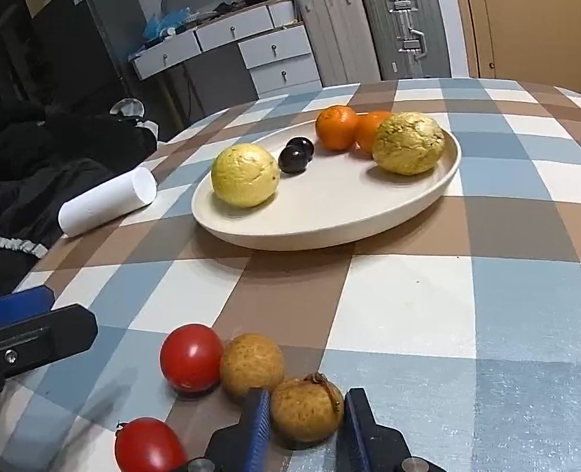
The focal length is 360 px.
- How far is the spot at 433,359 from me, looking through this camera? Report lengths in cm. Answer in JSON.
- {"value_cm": 13.6}
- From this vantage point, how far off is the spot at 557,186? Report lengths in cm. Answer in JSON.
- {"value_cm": 21.5}
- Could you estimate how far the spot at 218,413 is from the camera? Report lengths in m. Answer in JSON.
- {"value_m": 0.142}
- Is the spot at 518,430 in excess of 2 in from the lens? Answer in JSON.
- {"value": true}
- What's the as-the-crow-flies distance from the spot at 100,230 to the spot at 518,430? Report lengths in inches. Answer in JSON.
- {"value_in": 16.2}
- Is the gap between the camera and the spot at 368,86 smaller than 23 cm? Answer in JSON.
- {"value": false}
